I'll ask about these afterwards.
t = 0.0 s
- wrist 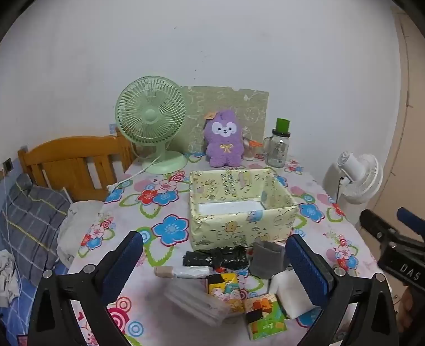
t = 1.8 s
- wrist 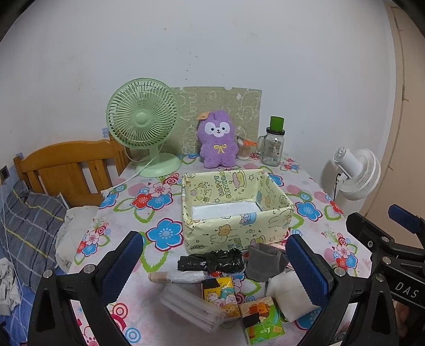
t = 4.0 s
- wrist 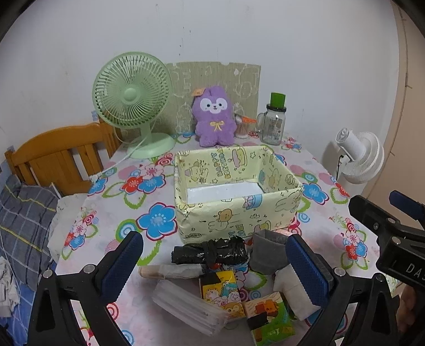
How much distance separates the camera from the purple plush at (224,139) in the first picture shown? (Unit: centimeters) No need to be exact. It's roughly 61 centimetres from the lens.
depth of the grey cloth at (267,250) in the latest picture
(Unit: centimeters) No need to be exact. The camera is 21 centimetres from the grey cloth at (267,250) in the latest picture.
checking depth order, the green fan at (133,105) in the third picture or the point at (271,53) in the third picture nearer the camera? The green fan at (133,105) in the third picture sits closer.
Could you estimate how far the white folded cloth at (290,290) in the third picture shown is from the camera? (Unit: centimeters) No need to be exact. 18 centimetres or so.
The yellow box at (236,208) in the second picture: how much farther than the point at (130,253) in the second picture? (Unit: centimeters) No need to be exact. The yellow box at (236,208) in the second picture is 32 centimetres farther back.
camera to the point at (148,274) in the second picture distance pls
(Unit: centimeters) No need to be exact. 25 centimetres.
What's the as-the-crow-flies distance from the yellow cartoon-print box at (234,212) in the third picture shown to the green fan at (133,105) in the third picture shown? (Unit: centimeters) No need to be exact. Somewhere around 36 centimetres.
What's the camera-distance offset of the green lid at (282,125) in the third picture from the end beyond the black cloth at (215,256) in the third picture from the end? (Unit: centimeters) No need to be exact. I'd say 31 centimetres.
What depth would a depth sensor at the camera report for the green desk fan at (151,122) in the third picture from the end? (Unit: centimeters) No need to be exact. Looks like 45 centimetres.
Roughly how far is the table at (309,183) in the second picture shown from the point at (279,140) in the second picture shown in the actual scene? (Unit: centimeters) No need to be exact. It comes to 19 centimetres.
